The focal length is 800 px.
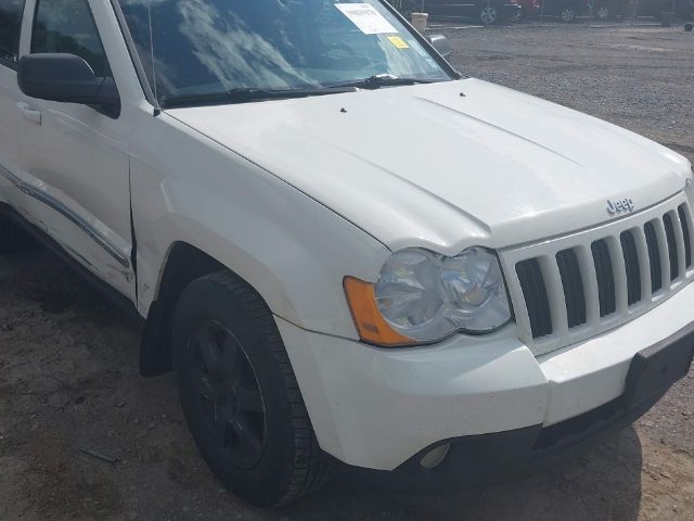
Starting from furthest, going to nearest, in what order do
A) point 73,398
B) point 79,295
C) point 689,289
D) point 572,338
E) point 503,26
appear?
point 503,26 > point 79,295 > point 73,398 > point 689,289 > point 572,338

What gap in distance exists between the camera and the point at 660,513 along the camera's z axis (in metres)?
3.03

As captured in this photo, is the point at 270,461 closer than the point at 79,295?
Yes

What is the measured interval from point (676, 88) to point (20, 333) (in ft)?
40.1

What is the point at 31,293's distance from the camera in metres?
4.73

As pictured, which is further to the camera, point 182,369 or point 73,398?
point 73,398

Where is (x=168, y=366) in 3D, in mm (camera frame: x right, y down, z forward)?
(-734, 435, 3292)

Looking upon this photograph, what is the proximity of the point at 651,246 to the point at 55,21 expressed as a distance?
2871mm

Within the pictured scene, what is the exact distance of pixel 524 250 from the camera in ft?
7.99

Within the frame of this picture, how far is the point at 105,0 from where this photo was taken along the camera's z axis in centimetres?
341

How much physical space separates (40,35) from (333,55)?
1482 millimetres

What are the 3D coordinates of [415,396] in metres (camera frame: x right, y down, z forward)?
(0.19, 0.37, 2.24)

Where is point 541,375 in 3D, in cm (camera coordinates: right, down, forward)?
(56, 33, 234)

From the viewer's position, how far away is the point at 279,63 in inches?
139

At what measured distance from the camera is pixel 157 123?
3033 mm

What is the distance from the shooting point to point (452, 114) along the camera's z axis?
11.2ft

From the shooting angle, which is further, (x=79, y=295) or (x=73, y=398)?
(x=79, y=295)

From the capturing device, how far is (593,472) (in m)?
3.25

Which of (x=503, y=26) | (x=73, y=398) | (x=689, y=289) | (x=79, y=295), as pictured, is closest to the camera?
(x=689, y=289)

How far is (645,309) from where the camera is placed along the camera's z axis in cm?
279

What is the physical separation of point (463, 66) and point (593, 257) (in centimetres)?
1370

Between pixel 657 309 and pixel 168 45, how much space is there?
217cm

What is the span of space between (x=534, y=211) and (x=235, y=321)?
1008 millimetres
